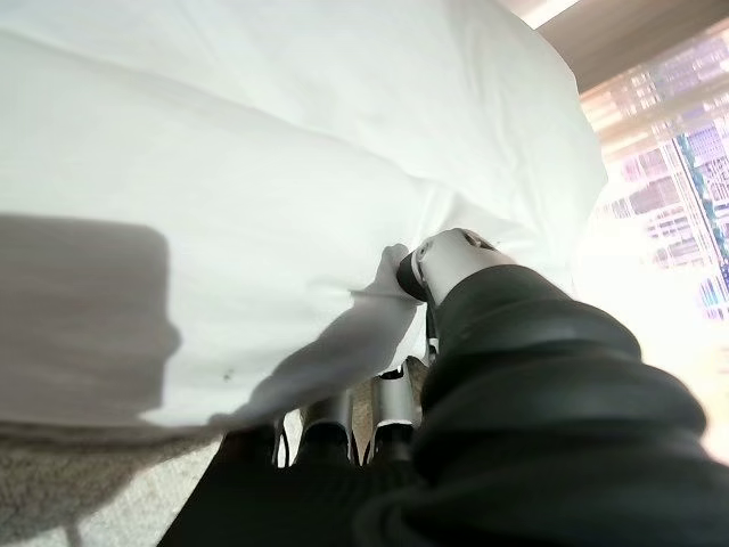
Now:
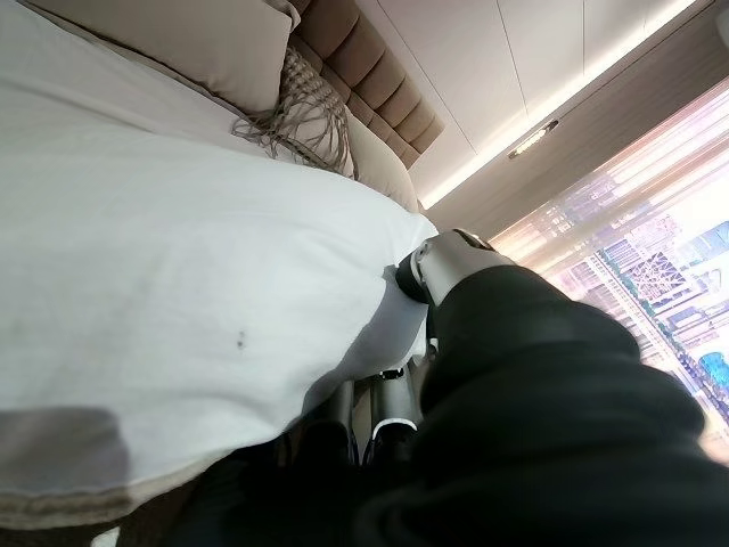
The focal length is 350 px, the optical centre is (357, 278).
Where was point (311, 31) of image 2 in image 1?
out of view
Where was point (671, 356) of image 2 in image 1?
[714, 263]
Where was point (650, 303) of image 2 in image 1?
[715, 205]
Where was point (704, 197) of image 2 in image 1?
out of view
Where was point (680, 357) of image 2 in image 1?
[723, 266]
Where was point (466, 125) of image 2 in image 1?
out of view
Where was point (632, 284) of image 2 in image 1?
[702, 181]
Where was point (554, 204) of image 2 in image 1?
[645, 70]
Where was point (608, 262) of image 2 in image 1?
[685, 152]
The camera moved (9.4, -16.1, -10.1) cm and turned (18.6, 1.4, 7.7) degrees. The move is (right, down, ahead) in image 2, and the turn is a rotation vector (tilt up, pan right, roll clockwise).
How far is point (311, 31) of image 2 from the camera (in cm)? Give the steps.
In image 1: out of view, so can't triangulate
Depth ≈ 125.9 cm
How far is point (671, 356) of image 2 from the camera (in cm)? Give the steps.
In image 1: (714, 263)
Lens distortion: small
Without the rotation = (714, 263) rotated by (-18.6, -1.4, -7.7) degrees = (705, 330)
Parallax in x = 705 − 671 = 34 px
Pixels from centre = 705 − 357 = 348 px
Depth = (focal length × move right − pixels from centre × move ahead) / parallax = (350 × 9.4 − 348 × (-10.1)) / 34 = (3290 − (-3514.8)) / 34 = 6804.8 / 34 = 200.1 cm
